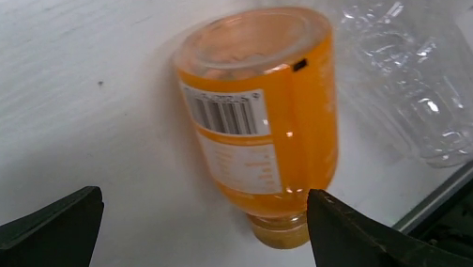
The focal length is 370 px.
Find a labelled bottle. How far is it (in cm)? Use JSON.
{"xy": [254, 70], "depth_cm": 12.7}
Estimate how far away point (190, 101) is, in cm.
14.6
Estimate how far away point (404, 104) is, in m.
0.27
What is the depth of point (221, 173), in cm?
16.0
